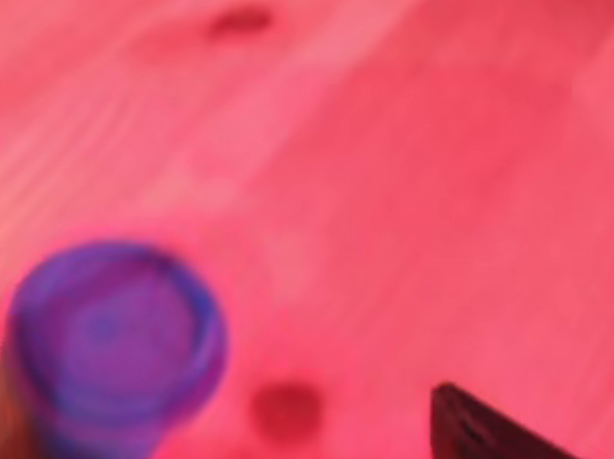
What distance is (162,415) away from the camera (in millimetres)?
148

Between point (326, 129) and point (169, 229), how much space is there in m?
0.051

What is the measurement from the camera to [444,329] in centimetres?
22.1

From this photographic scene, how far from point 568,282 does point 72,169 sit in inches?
4.49

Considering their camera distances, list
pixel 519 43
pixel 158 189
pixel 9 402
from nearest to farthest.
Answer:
pixel 9 402 < pixel 158 189 < pixel 519 43

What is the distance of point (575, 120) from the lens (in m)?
0.268

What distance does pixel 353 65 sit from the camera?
0.848 feet

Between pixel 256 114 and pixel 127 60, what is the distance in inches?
1.34

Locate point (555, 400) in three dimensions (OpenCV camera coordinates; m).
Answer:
(0.050, 0.035, 0.219)

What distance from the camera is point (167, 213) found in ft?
0.714

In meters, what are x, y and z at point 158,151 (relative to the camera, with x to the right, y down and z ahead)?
(-0.034, -0.018, 0.226)

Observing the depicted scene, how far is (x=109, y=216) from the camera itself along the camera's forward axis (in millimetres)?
213

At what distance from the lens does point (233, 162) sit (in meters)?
0.231

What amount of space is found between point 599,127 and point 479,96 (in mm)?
31

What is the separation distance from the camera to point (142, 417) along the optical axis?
147 millimetres

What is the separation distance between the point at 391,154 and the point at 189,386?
0.109 meters

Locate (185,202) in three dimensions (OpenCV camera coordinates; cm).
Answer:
(-2.7, -0.6, 22.1)

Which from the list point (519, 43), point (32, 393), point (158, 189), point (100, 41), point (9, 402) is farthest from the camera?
point (519, 43)

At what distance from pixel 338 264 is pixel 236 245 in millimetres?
23

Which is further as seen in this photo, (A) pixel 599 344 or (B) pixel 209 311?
(A) pixel 599 344

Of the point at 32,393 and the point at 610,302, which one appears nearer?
the point at 32,393

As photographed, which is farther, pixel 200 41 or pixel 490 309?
pixel 200 41

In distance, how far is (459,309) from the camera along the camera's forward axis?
22.5cm
